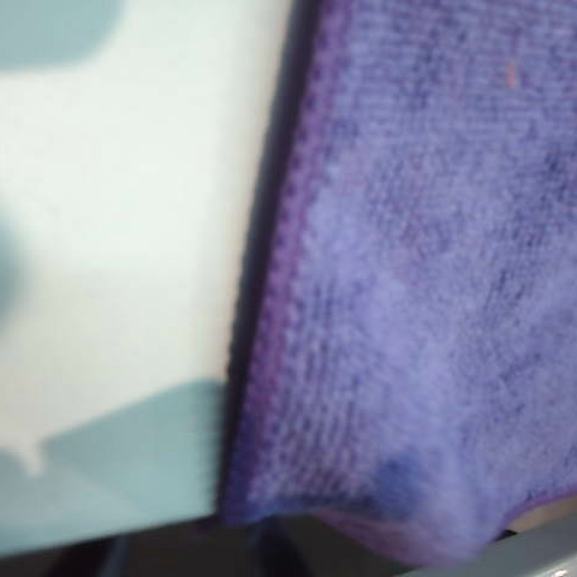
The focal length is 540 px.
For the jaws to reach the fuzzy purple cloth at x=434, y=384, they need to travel 1.7 inches right, 0.6 inches up and 0.6 inches forward.
